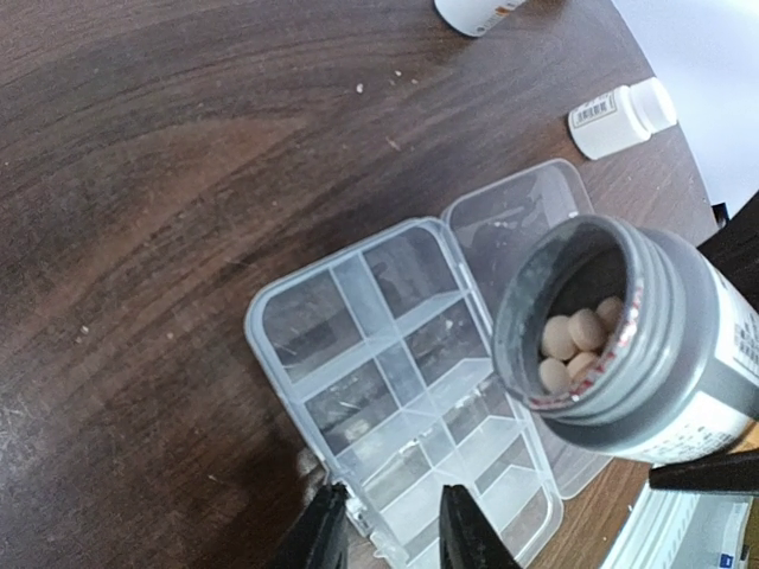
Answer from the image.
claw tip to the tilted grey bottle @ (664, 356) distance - 7.2 centimeters
